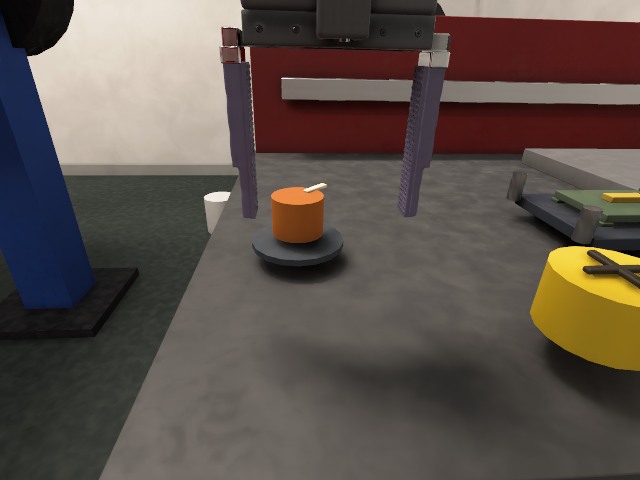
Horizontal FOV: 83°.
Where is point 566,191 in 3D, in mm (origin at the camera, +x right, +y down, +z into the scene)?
(396, -78, 578)

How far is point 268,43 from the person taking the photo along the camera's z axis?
0.240 meters

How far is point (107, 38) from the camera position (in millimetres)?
3466

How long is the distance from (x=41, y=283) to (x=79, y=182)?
2.428 m

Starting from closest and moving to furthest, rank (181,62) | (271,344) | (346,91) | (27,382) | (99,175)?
1. (271,344)
2. (346,91)
3. (27,382)
4. (181,62)
5. (99,175)

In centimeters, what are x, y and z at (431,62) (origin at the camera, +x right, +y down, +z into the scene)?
(8.1, -12.9, 26.0)

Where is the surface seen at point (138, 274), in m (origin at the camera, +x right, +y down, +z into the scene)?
(-1.059, 0.201, 2.097)

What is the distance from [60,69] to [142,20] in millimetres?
972

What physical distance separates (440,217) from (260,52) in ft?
2.113

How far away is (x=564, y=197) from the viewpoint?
565 mm

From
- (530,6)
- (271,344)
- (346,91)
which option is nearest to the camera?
(271,344)

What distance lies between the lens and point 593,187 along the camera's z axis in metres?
0.750

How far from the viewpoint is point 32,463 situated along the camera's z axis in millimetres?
1118

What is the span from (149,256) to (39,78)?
2.718 m

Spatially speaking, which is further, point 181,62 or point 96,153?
point 96,153

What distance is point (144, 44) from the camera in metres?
3.510

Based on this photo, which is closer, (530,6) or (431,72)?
(431,72)

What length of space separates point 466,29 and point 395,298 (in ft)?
2.824

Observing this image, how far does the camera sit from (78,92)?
11.981 feet

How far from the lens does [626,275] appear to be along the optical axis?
273 mm

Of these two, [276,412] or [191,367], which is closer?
[276,412]

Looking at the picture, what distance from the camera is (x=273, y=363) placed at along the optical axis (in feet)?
1.026

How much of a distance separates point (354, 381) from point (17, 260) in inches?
75.03
